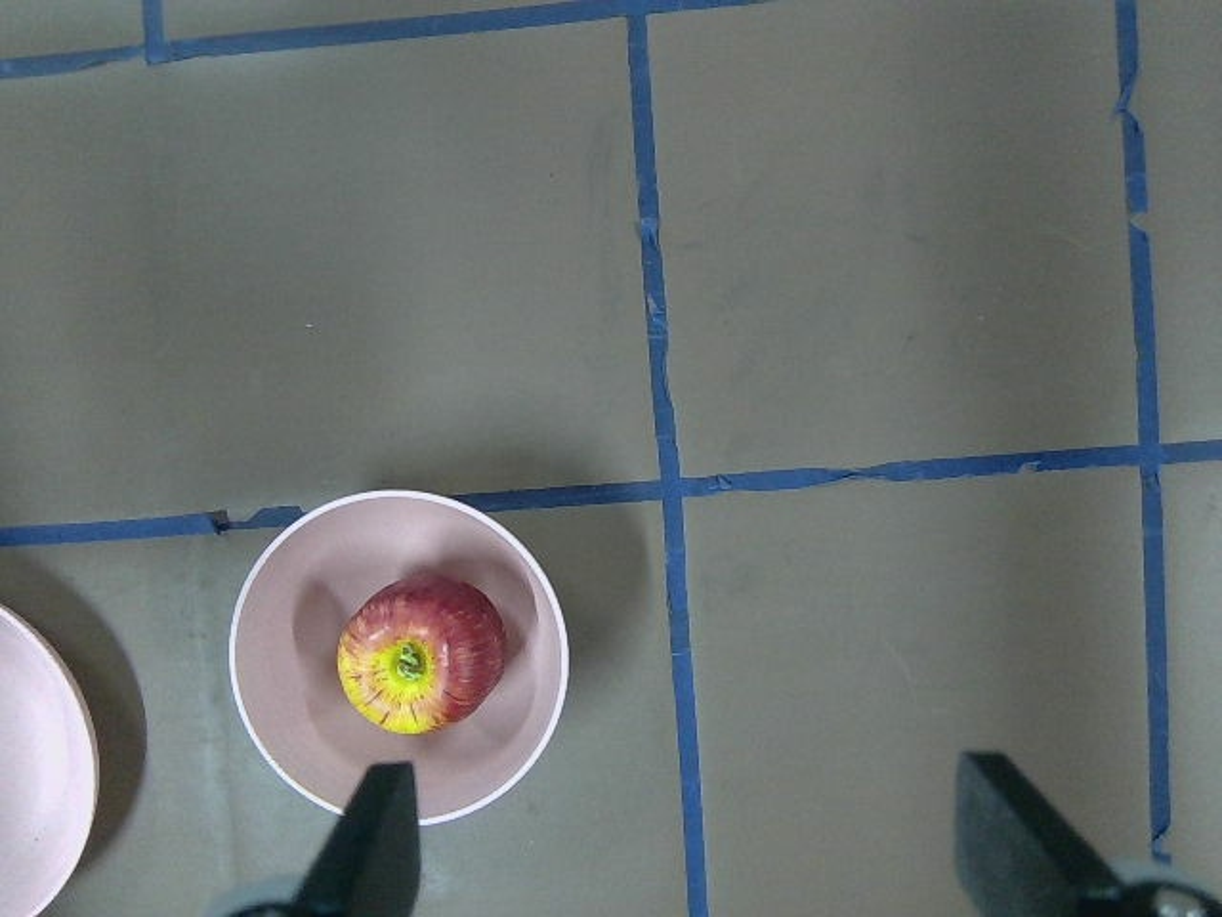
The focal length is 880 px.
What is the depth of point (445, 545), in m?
0.441
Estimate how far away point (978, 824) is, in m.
0.138
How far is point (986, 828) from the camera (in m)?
0.135
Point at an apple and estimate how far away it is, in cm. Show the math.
Position in the image: (422, 648)
Opposite edges: (362, 714), (482, 593)
Apparent size = √((482 - 362)² + (714 - 593)²) = 170 px
Actual size ≈ 7.4 cm
Depth = focal length · actual size / apparent size = 880 · 7.4 / 170 = 38.3 cm
